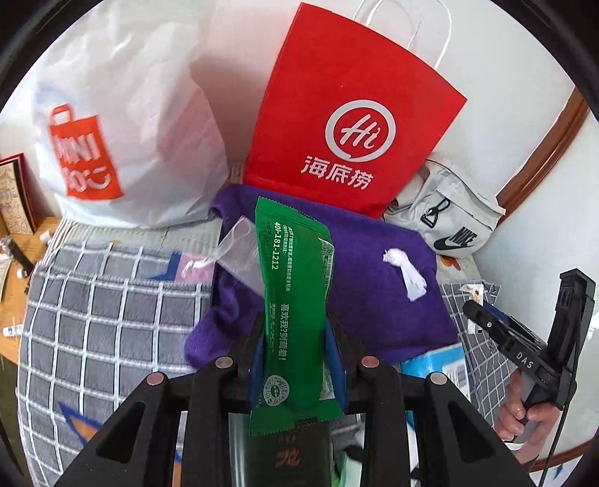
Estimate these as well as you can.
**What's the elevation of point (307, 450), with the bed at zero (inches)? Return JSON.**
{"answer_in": 2.4}

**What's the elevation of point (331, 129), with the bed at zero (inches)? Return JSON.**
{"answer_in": 5.6}

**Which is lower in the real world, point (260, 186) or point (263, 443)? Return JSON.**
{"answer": "point (260, 186)"}

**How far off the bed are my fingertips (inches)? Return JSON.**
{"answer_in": 4.4}

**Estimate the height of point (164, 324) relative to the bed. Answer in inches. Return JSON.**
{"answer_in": 0.0}

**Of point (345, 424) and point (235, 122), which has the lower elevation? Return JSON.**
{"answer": "point (345, 424)"}

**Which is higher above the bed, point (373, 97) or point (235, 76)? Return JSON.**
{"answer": "point (373, 97)"}

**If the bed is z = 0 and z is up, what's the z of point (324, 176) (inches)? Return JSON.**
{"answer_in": 3.0}

